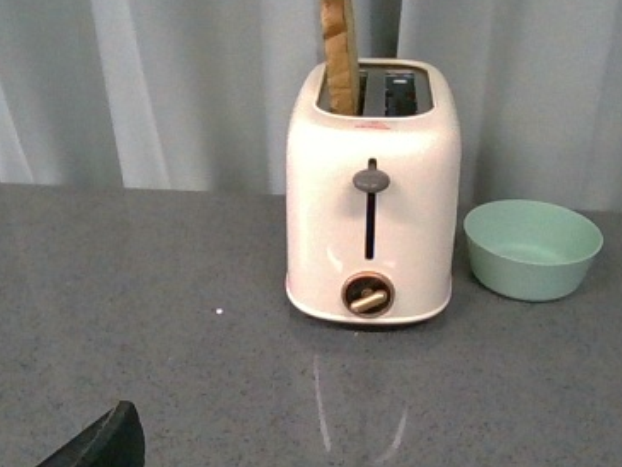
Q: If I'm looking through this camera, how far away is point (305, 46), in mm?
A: I'd estimate 675 mm.
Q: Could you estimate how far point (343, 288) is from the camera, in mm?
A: Somewhere near 504 mm.
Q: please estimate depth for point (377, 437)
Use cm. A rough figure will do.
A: 43 cm.
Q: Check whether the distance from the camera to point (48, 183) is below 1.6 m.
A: yes
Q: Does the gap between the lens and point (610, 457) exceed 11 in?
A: yes
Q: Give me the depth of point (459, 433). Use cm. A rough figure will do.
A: That's 43 cm.
